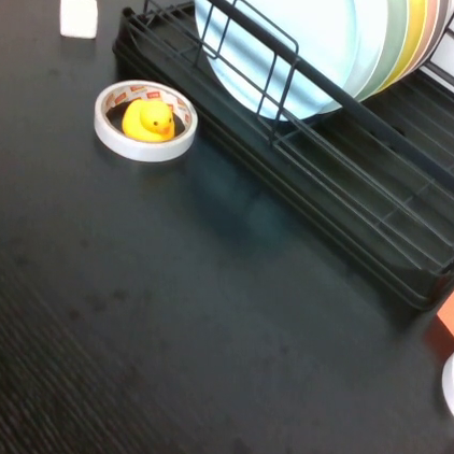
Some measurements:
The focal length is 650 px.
Side to side, the width of the yellow duck is about two inches.
In this image, the depth of the rack is roughly twenty-six inches.
For the white tape roll @ (x=124, y=91), the width is four inches.
From the lens, the yellow duck is about twenty-three inches away.
